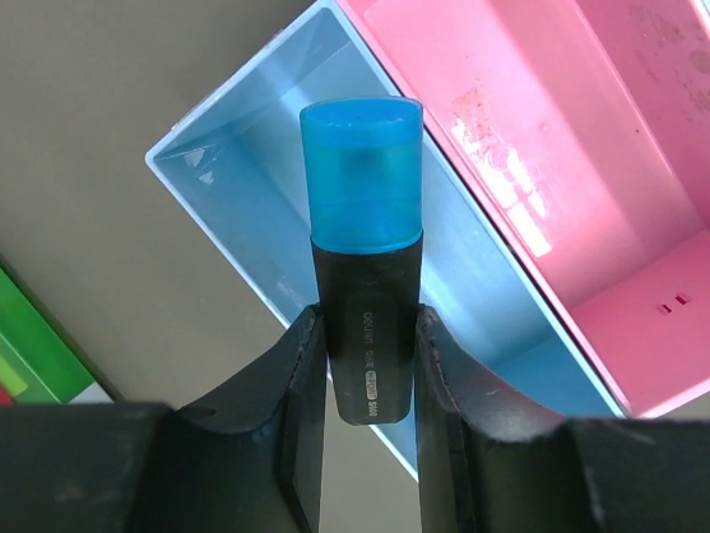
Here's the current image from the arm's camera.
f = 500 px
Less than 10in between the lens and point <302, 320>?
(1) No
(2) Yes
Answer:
2
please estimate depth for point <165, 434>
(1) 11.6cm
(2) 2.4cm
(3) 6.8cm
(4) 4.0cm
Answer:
4
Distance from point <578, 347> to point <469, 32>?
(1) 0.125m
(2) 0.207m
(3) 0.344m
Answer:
1
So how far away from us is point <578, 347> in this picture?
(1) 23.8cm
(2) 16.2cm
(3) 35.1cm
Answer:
2
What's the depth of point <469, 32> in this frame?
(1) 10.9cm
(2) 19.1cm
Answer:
2
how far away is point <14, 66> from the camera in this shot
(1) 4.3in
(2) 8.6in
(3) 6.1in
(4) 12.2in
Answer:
2
